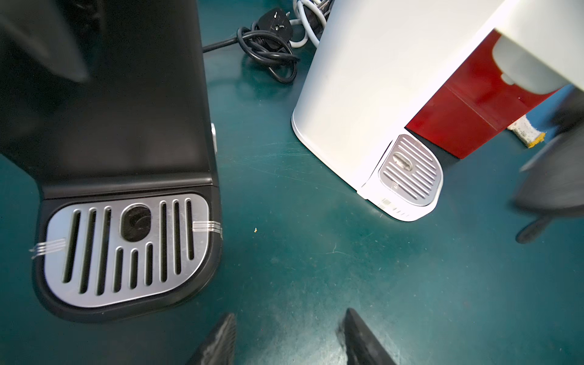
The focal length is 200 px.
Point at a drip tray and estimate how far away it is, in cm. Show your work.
Pixel: (132, 252)
Opposite edges: (122, 200), (132, 300)
Size in the image = sqrt((132 - 122)^2 + (300 - 200)^2) = 100 px
Actual size ≈ 6.7 cm
Depth = focal length * actual size / size in the image = 200 * 6.7 / 100 = 13.4 cm
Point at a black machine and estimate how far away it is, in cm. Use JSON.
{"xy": [108, 131], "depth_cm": 12.3}
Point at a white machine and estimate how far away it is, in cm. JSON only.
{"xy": [392, 50], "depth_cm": 13.6}
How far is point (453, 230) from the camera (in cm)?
24.5
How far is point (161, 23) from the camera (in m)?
0.089
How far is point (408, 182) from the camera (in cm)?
23.0
